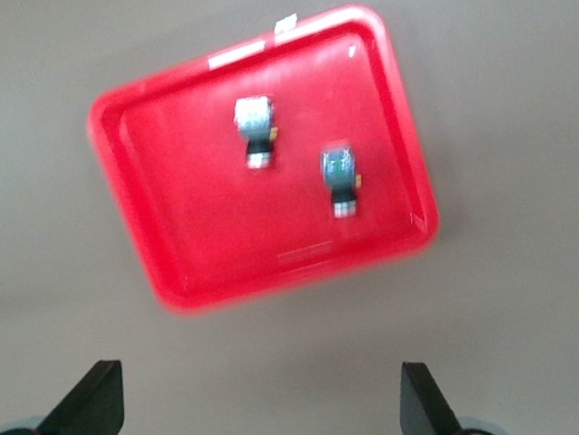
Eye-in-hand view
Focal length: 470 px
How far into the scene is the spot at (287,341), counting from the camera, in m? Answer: It's about 0.590 m away.
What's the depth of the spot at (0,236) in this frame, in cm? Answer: Estimated at 58.8 cm.
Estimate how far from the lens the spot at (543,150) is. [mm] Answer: Depth: 496 mm.
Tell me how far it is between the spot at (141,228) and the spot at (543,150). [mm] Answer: 450 mm
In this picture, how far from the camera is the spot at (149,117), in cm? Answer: The depth is 52.7 cm.
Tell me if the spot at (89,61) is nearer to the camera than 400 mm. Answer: no
